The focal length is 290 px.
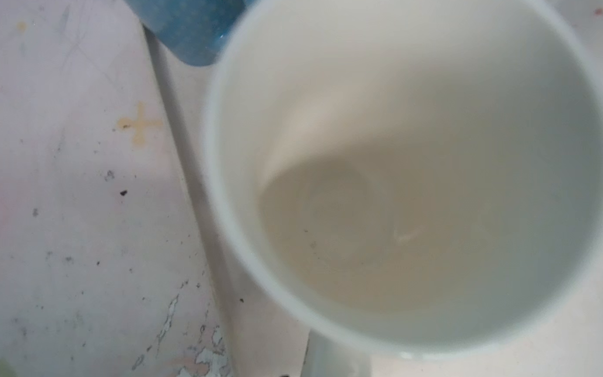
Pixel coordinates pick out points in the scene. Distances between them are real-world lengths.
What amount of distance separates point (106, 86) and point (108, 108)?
0.041 ft

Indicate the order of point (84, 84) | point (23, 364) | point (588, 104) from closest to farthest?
point (588, 104) → point (23, 364) → point (84, 84)

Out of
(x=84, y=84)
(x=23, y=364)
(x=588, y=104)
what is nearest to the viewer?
(x=588, y=104)

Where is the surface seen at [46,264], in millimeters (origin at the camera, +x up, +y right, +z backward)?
(-35, -122, -145)

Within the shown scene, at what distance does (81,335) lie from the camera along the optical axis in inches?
5.46

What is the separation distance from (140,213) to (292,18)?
5.00 inches

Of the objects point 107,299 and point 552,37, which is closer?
point 552,37

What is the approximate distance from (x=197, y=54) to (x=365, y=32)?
0.375ft

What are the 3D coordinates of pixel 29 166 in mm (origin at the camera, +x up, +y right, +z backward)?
(10, -137, -156)

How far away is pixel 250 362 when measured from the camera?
0.454 ft

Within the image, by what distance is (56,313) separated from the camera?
0.460 ft

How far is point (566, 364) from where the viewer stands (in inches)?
5.86

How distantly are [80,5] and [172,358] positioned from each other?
188 mm

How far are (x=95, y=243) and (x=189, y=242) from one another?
4.5cm

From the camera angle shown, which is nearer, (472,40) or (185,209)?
(472,40)

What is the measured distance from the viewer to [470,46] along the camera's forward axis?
73 mm

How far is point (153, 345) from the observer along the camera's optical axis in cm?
13.9

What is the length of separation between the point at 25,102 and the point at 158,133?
0.068 meters

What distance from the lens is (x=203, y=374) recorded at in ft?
0.450

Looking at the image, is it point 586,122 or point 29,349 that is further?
point 29,349

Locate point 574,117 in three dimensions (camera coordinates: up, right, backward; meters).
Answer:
(0.015, 0.064, -0.067)

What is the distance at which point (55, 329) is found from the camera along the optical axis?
13.9cm

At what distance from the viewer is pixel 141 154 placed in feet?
0.528
